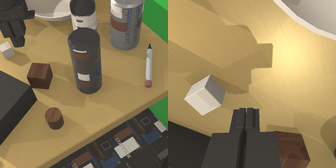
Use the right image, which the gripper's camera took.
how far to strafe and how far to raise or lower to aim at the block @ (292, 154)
Right: 0.050 m; down: 0.061 m.
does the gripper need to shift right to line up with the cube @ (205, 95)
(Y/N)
N.
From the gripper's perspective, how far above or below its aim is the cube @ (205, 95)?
Up: 0.018 m.
